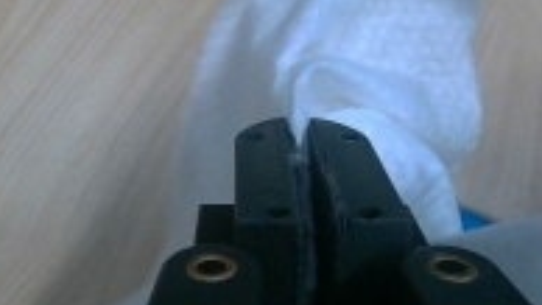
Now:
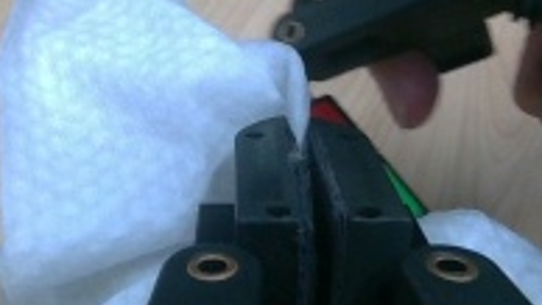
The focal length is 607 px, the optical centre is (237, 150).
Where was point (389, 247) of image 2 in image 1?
on the gripper
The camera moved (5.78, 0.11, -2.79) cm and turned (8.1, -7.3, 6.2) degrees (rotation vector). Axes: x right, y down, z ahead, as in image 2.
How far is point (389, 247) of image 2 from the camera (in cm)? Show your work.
Match in image 1: it moves with the camera, so can't triangulate
Estimated depth ~ 7.4 cm
